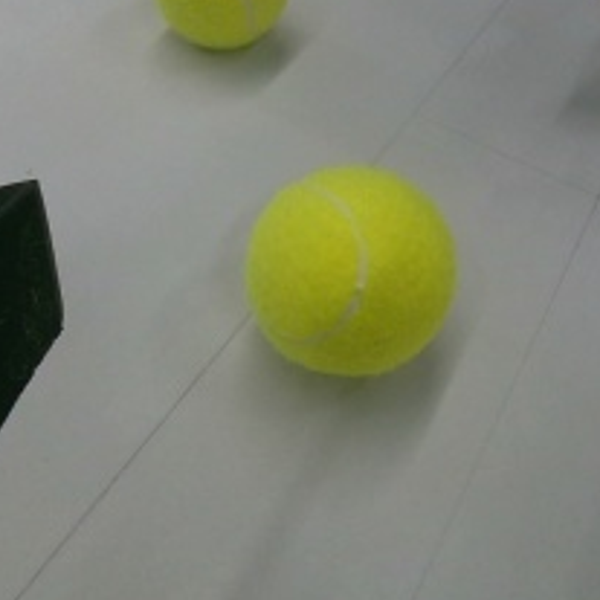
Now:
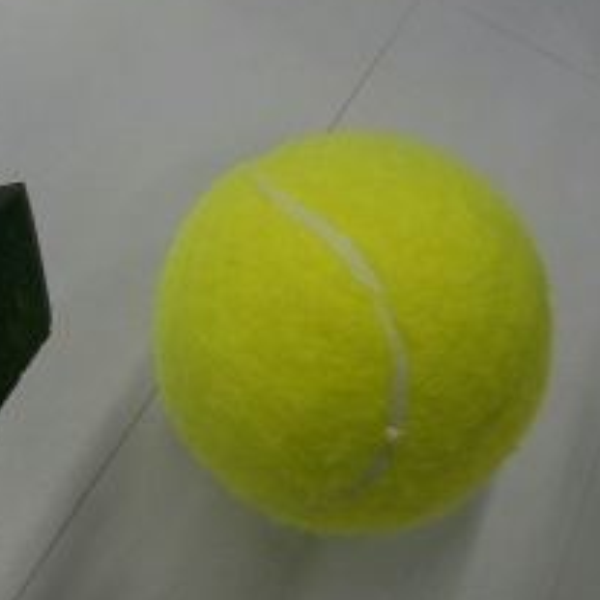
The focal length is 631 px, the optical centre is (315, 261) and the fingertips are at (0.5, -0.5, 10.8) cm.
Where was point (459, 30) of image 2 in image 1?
[437, 136]
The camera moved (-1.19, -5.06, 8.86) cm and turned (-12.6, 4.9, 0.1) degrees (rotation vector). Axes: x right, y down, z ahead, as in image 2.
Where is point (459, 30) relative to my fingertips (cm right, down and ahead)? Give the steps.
Match in image 1: (437, 136)
Lens distortion: small
Without the rotation = (437, 136) rotated by (12.6, -4.9, -0.1) degrees = (388, -15)
Disparity in x = 388 − 459 = -71 px
Pixels from centre = 388 − 315 = 73 px
Depth = (focal length × move right − pixels from centre × move ahead) ÷ disparity = (631 × (-1.19) − 73 × 8.86) ÷ (-71) = (-750.89 − 646.78) ÷ (-71) = -1397.67 ÷ (-71) = 19.7 cm
Right of the camera = (x − centre x) × depth ÷ focal length = (459 − 315) × 19.7 ÷ 631 = 4.5 cm
Down from the camera = (y − centre y) × depth ÷ focal length = (30 − 261) × 19.7 ÷ 631 = -7.2 cm
Offset = (right, down, depth) − fingertips = (4.5, -7.2, 19.7) − (0.5, -0.5, 10.8) = (4.0, -6.7, 8.9) cm
Between the fingers? no
